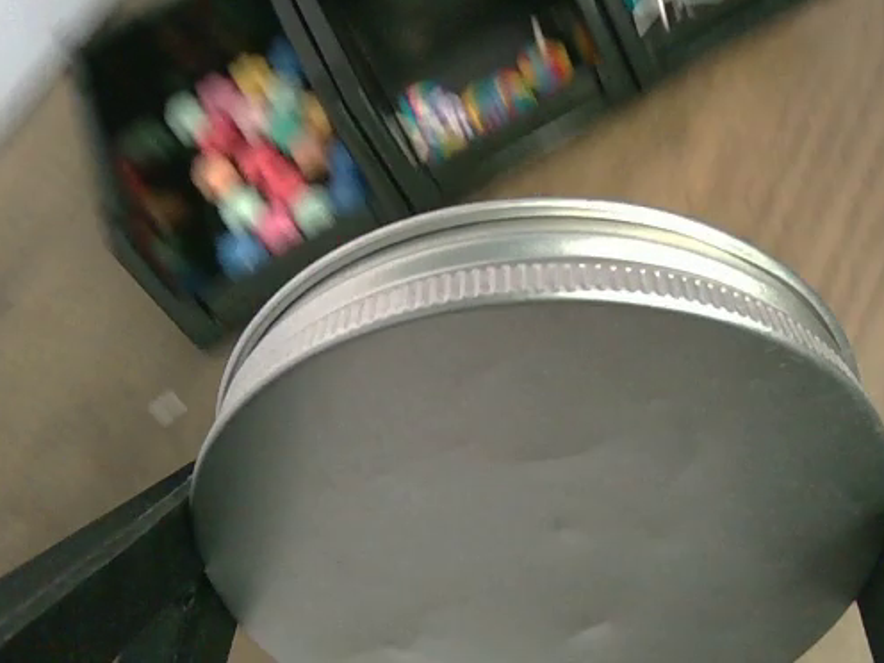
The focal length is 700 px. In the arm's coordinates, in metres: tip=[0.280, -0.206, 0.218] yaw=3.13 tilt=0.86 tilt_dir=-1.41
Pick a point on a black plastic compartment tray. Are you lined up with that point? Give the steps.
Black plastic compartment tray: at (147, 57)
Where the gripper would land, going straight down: (548, 495)
Offset right in the image ≈ -0.257 m
Offset up in the image ≈ 0.240 m
Image right, in the arm's axes = (cos(yaw), sin(yaw)) = (cos(3.13), sin(3.13)) = (-1.000, 0.012)
Image up, in the arm's axes = (-sin(yaw), cos(yaw)) = (-0.012, -1.000)
Move = offset right × image right + offset up × image up = -0.257 × (-1.000, 0.012) + 0.240 × (-0.012, -1.000) = (0.254, -0.243) m
Target = tip + move = (0.280, -0.206) + (0.254, -0.243) = (0.534, -0.449) m
Distance to move = √(0.254² + (-0.243)²) = 0.352 m
Lined up (within 0.02 m)? 0.352 ≥ 0.02, so no
